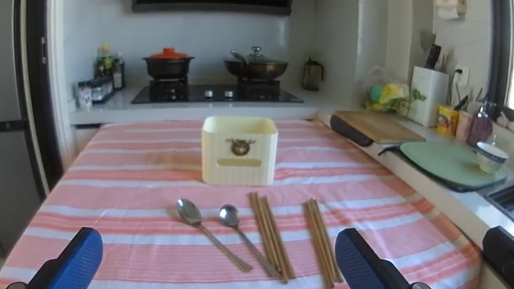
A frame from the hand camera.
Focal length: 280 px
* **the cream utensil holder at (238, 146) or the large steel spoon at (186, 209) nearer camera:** large steel spoon
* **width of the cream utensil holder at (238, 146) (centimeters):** 15.8
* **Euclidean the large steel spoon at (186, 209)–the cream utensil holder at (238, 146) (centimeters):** 17.4
